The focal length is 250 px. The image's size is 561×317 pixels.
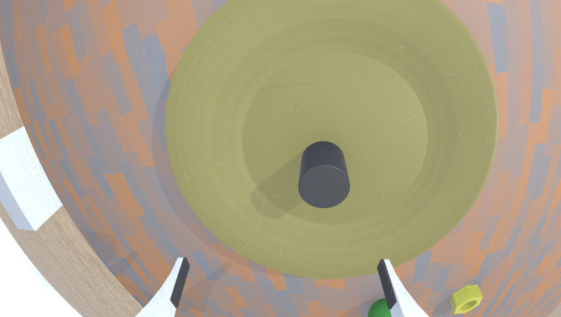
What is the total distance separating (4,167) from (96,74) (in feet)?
4.844

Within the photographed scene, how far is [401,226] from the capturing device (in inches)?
7.18

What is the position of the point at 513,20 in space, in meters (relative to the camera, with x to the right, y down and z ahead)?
(0.167, -0.100, 0.106)

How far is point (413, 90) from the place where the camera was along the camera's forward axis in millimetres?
142

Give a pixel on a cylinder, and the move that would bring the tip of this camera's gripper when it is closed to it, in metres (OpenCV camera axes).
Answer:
(323, 176), offset (0.023, -0.037, 0.038)

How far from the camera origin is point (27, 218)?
0.881 meters

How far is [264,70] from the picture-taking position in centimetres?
14.8

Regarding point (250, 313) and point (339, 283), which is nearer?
point (339, 283)

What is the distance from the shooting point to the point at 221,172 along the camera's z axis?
7.09 inches

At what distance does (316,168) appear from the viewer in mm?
138

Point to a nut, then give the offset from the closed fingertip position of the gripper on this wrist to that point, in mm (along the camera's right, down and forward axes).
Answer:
(465, 297), offset (227, 126, 119)

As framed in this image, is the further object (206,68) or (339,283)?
(339,283)

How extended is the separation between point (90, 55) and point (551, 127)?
1.342 feet

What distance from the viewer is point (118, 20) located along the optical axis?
144 mm

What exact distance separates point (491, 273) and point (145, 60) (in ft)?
1.416

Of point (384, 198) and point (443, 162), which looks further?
point (384, 198)

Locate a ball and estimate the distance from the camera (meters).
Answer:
(380,309), 0.225 meters

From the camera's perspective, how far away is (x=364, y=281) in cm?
23.5

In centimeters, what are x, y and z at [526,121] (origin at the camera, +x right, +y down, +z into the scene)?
(20.3, -3.0, 13.7)

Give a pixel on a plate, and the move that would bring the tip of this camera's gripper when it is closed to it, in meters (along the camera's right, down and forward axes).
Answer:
(346, 95), offset (0.039, -0.086, 0.049)

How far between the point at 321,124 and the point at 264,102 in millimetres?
39
